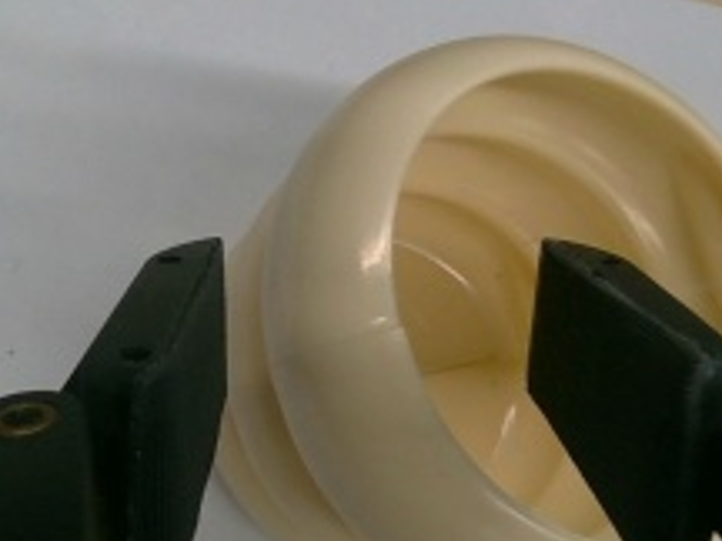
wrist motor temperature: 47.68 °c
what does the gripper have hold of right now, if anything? it doesn't look like it's gripping anything yet, but its open fingers are on either side of the cream object's rim.
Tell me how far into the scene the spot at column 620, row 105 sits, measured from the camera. Its depth is about 5.4 in.
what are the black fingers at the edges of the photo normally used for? gripping and picking things up
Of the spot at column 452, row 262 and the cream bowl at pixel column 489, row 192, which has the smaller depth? Closer: the cream bowl at pixel column 489, row 192
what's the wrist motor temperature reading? 47.68 °c
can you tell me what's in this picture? a shiny cream-coloured, hollow round object sits on a pale surface, with two black gripper fingers reaching in around its rim.
